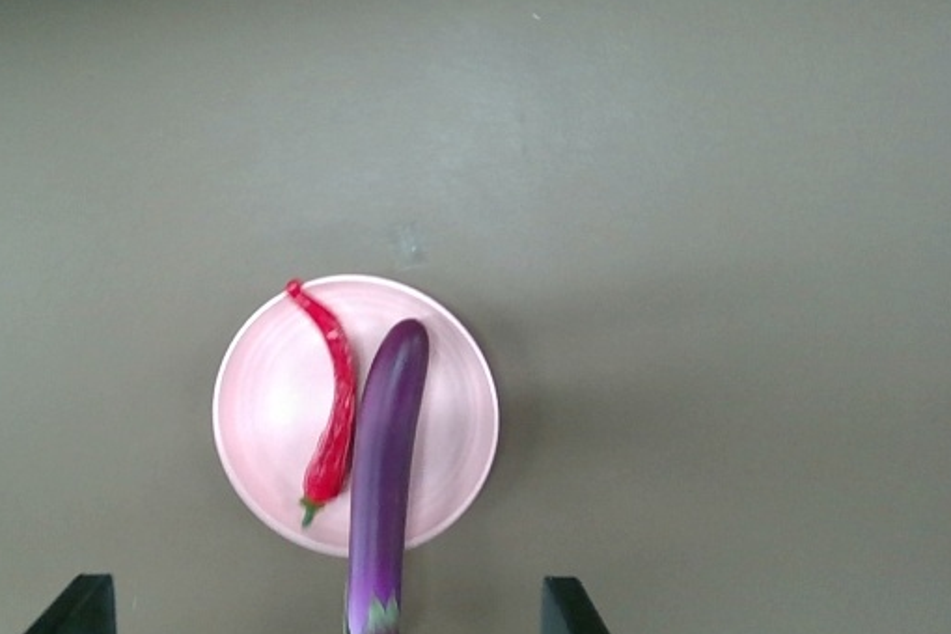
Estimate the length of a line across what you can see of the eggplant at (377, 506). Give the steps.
Real size ≈ 3.8 cm
Edges: (350, 504), (406, 510)
Apparent size = sqrt((406 - 350)^2 + (510 - 504)^2) = 56 px
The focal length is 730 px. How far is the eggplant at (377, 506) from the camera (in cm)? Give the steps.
Distance from the camera = focal length * real size / apparent size = 730 * 3.8 / 56 = 49.5 cm
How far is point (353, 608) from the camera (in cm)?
47.9
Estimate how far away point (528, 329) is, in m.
0.499
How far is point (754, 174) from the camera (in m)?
0.469
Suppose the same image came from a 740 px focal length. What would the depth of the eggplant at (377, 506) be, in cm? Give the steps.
Distance from the camera = focal length * real size / apparent size = 740 * 3.8 / 56 = 50.2 cm
